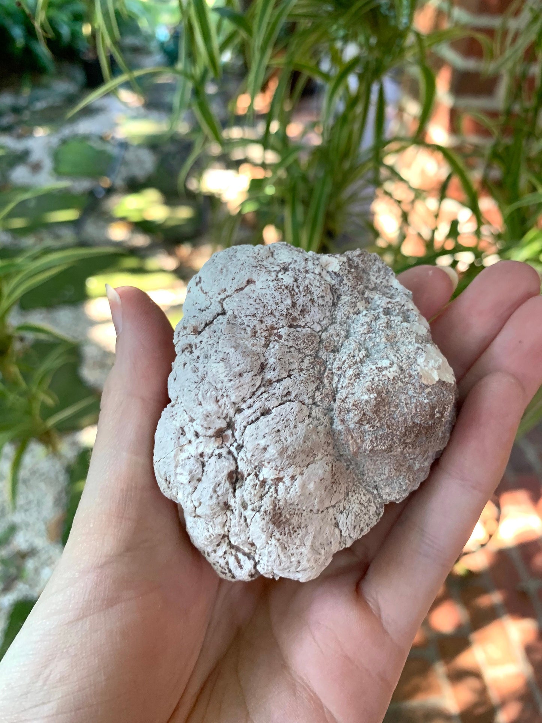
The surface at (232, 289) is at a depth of 19.2 cm.
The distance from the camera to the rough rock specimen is 18.0 cm.
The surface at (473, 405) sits 19.5 cm from the camera.
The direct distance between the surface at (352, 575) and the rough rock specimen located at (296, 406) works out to 5.1 cm.
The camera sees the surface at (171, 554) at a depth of 18.9 cm.
